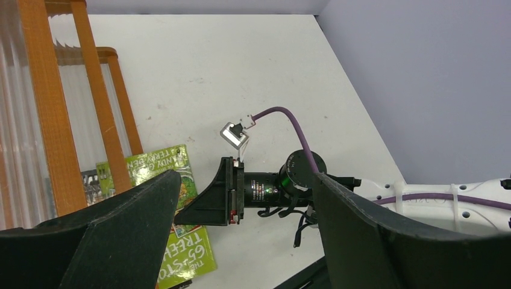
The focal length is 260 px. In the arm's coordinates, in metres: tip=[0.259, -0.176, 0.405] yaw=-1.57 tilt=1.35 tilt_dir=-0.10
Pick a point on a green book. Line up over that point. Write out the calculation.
Green book: pixel (180, 253)
Going straight down, the gripper lands at: (164, 240)
Error right in the picture ≈ 0.014 m
Error up in the picture ≈ -0.027 m
Picture right, in the arm's axes = (cos(yaw), sin(yaw)) = (cos(-1.57), sin(-1.57)) = (0.001, -1.000)
Picture up, in the arm's axes = (-sin(yaw), cos(yaw)) = (1.000, 0.001)
Move = error right · picture right + error up · picture up = 0.014 · (0.001, -1.000) + (-0.027) · (1.000, 0.001) = (-0.027, -0.014) m
Goal = tip + move = (0.259, -0.176) + (-0.027, -0.014) = (0.232, -0.190) m
Distance to move = √((-0.027)² + (-0.014)²) = 0.030 m
Already lined up (within 0.02 m)? 0.030 ≥ 0.02, so no
